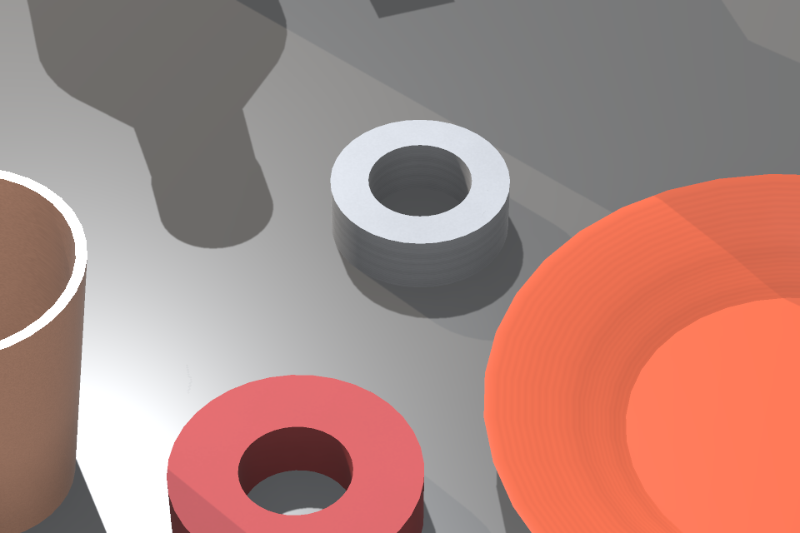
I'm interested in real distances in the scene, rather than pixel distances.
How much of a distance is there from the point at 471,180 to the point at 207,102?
0.104m

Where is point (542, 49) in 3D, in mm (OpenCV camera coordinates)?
(48, -73, 872)

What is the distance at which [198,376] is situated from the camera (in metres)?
0.768

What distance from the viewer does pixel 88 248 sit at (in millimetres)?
805

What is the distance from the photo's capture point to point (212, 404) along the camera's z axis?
0.734 metres

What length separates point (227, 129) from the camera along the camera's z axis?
0.844 m

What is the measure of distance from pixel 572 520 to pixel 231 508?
94 mm

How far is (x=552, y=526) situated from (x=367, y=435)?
0.059m

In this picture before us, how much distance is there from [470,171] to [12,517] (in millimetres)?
183

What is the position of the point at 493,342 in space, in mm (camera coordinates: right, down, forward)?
(27, 22, 755)

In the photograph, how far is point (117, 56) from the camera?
869 millimetres

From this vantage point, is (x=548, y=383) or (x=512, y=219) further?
(x=512, y=219)

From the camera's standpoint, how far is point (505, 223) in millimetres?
801

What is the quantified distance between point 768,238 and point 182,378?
184 mm

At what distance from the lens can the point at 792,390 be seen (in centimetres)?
75.8

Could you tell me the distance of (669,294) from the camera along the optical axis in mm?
780

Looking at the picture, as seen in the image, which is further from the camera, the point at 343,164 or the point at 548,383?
the point at 343,164

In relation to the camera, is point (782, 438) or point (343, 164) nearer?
point (782, 438)

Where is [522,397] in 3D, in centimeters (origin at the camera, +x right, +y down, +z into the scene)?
(3.5, 3.8, 74.3)

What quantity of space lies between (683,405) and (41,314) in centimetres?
18.8

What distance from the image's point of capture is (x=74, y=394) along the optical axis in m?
0.707
